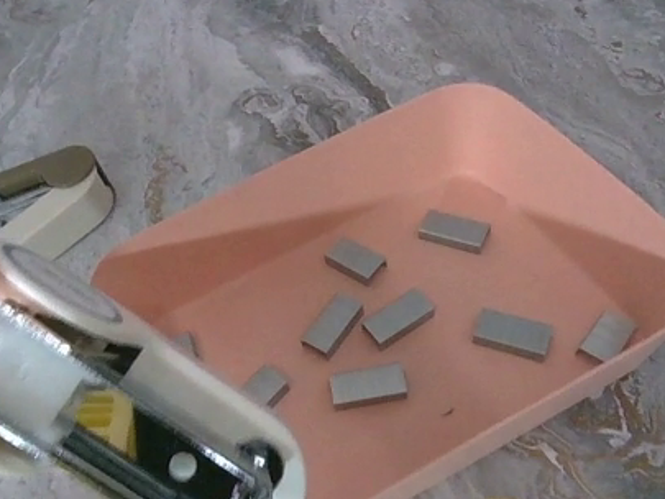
real distance the spot at pixel [362, 84] to the spot at pixel [363, 247] (centimeters)	11.5
the spot at pixel [92, 442] ↔ the spot at pixel [64, 312] distance (centimeters)	2.1
the spot at pixel [64, 312] distance from lens (centimeters)	9.2
d_depth(the spot at pixel [110, 183], the spot at pixel [92, 442]) (centimeters)	23.2
depth to the spot at pixel [363, 247] (centimeters)	27.2
